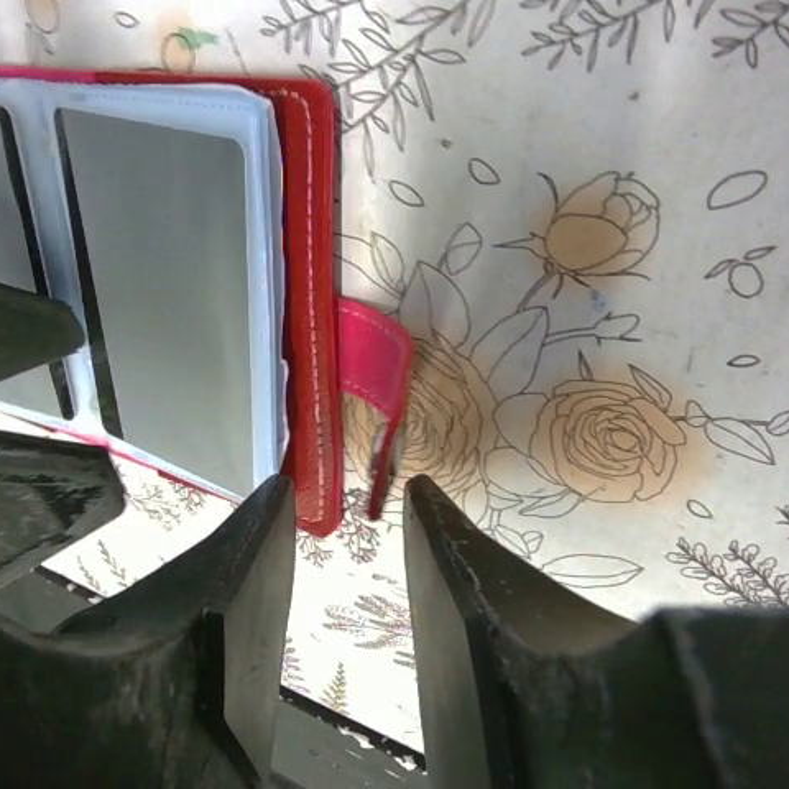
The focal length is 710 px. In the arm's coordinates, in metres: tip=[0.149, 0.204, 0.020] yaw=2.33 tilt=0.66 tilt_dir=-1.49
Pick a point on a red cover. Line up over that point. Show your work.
Red cover: at (303, 106)
Spot straight below the gripper: (384, 455)
Offset right in the image ≈ -0.015 m
Offset up in the image ≈ 0.073 m
Image right, in the arm's axes = (cos(yaw), sin(yaw)) = (cos(2.33), sin(2.33)) = (-0.688, 0.725)
Image up, in the arm's axes = (-sin(yaw), cos(yaw)) = (-0.725, -0.688)
Move = offset right × image right + offset up × image up = -0.015 × (-0.688, 0.725) + 0.073 × (-0.725, -0.688) = (-0.043, -0.061) m
New position = tip + move = (0.149, 0.204) + (-0.043, -0.061) = (0.106, 0.143) m
Length of the move = √((-0.043)² + (-0.061)²) = 0.075 m
Lined up to begin with (within 0.02 m)? 0.075 ≥ 0.02, so no
